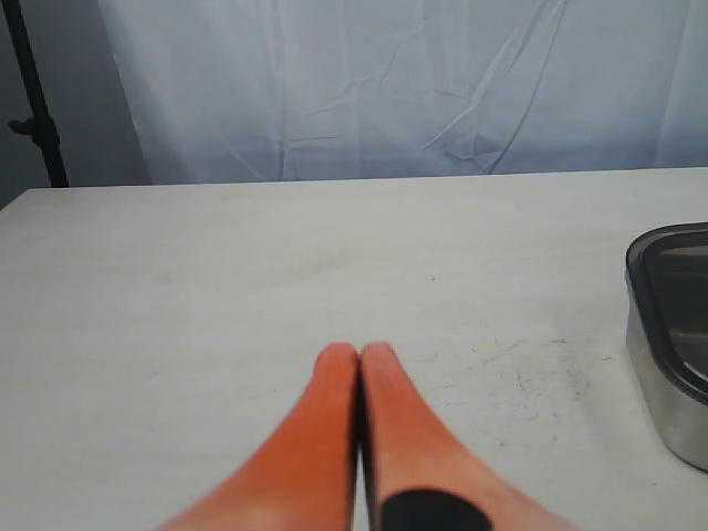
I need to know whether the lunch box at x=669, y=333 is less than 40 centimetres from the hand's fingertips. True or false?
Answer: true
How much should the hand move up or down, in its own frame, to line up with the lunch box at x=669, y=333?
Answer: down by 8.9 centimetres
